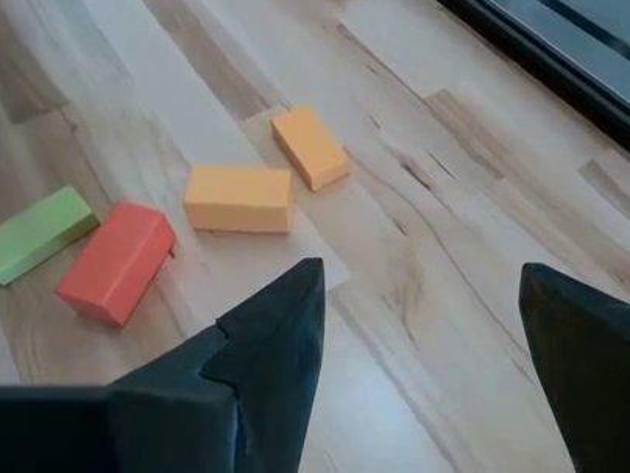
**Question:** Tell me which way the orange block at (103, 286) should move sideways to be centred in the frame.
**Answer:** right

**Question:** Hey, can you tell me if the orange block at (103, 286) is narrower than 89 millimeters?
**Answer:** Yes

**Question:** Which way must the green block at (55, 222) move to be centred horizontally in the photo, right or left?
**Answer:** right

